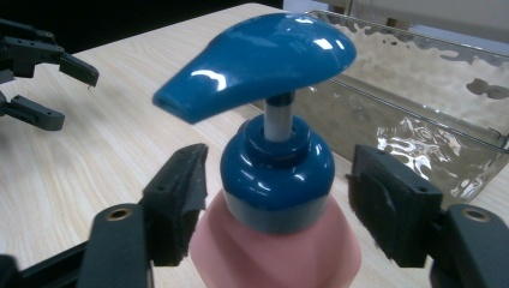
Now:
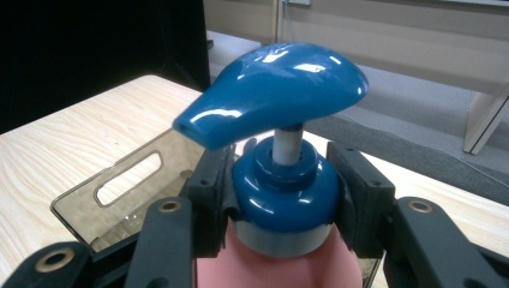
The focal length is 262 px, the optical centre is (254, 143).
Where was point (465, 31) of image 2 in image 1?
out of view
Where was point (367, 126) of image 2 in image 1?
hidden
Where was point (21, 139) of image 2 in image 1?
[159, 37]
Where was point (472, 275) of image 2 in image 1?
on the gripper
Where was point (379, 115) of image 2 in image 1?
hidden
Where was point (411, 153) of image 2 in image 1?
hidden
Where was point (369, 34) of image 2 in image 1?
out of view
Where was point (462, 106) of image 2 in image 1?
out of view
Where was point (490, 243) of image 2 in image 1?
out of view
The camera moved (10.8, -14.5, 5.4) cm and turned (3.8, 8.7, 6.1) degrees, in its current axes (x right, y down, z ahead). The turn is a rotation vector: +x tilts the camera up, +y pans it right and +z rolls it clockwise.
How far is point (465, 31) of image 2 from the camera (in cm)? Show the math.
In image 1: out of view, so can't triangulate
Estimated depth ~ 114.6 cm
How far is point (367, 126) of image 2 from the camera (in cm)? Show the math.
In image 1: hidden, so can't triangulate
Estimated depth ~ 158.7 cm
